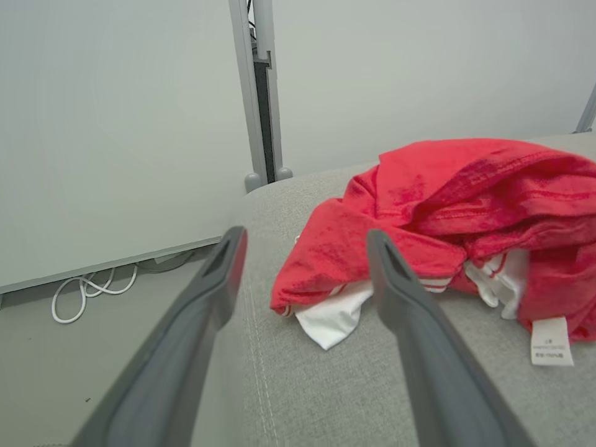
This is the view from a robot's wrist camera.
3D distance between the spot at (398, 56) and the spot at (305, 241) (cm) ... 63
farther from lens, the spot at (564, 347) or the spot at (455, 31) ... spot at (455, 31)
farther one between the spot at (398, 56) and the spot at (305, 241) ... spot at (398, 56)
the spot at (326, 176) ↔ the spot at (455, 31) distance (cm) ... 54
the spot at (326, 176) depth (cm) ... 46
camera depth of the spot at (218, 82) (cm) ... 60
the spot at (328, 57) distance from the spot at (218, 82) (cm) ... 24
